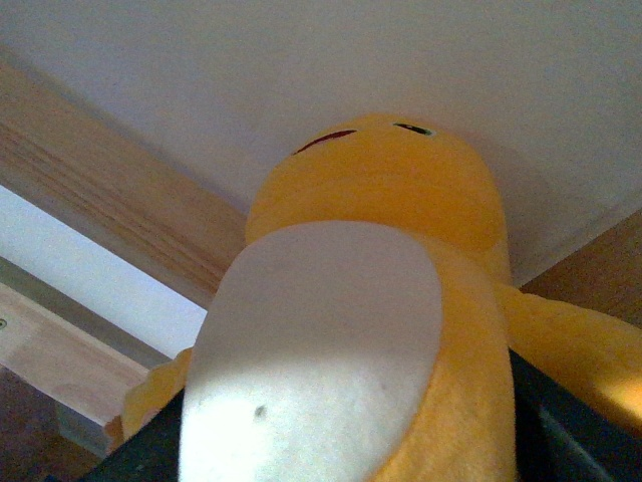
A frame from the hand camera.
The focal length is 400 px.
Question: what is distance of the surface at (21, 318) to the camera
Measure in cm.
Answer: Close to 42.3 cm.

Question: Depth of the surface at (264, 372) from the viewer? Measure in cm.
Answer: Estimated at 6.2 cm.

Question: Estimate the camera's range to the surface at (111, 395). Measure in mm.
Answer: Close to 415 mm.

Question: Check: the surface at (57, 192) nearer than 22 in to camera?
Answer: yep

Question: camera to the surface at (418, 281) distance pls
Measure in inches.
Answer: Roughly 2.7 in.

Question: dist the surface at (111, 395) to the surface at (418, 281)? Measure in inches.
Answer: Somewhere around 17.6 in.

